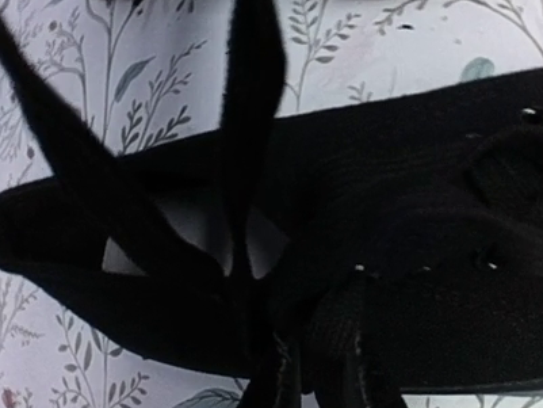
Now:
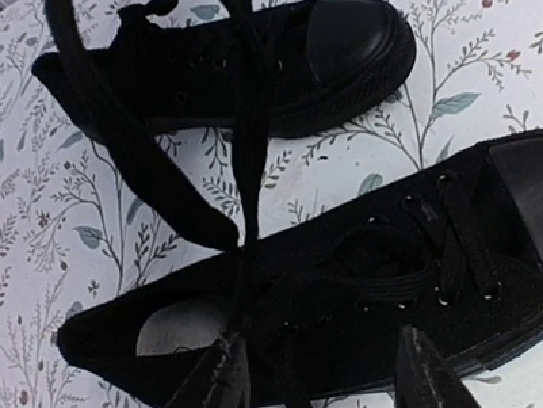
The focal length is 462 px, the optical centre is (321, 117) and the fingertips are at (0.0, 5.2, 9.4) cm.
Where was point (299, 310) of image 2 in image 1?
[389, 251]
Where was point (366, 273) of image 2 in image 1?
[516, 210]
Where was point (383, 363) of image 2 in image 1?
[500, 361]
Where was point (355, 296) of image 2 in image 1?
[490, 247]
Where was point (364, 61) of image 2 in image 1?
out of view
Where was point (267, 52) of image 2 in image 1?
out of view
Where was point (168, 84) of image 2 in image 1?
out of view
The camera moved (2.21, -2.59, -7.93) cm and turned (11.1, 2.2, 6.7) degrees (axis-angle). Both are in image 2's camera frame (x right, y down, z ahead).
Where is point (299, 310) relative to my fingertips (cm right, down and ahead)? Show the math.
Same point in image 1: (389, 251)
Lens distortion: significant, but it mostly cancels in the depth
Corrected for the turn = (389, 251) rotated by (-11.1, -2.2, -6.7) degrees = (397, 345)
Shift in x = 397 − 299 = 98 px
Pixels from centre = 397 − 321 = 76 px
Depth = (focal length × move right − pixels from centre × move ahead) / shift = (462 × 2.21 − 76 × (-7.93)) / 98 = (1021.02 − (-602.68)) / 98 = 1623.7 / 98 = 16.6 cm
Right of the camera ≈ -0.8 cm
Down from the camera ≈ 7.3 cm
From the fingertips = (right, down, depth) − fingertips = (-0.8, 7.3, 16.6) − (0.0, 5.2, 9.4) = (-0.8, 2.1, 7.2) cm
Is that point where the fingertips would close? no
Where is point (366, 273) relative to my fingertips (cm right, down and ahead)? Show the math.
Same point in image 1: (516, 210)
Lens distortion: significant, but it mostly cancels in the depth
Corrected for the turn = (516, 210) rotated by (-11.1, -2.2, -6.7) degrees = (521, 282)
Shift in x = 521 − 366 = 155 px
Pixels from centre = 521 − 321 = 200 px
Depth = (focal length × move right − pixels from centre × move ahead) / shift = (462 × 2.21 − 200 × (-7.93)) / 155 = (1021.02 − (-1586)) / 155 = 2607.02 / 155 = 16.8 cm
Right of the camera ≈ 1.7 cm
Down from the camera ≈ 5.9 cm
From the fingertips = (right, down, depth) − fingertips = (1.7, 5.9, 16.8) − (0.0, 5.2, 9.4) = (1.7, 0.7, 7.4) cm
Is that point where the fingertips would close? no
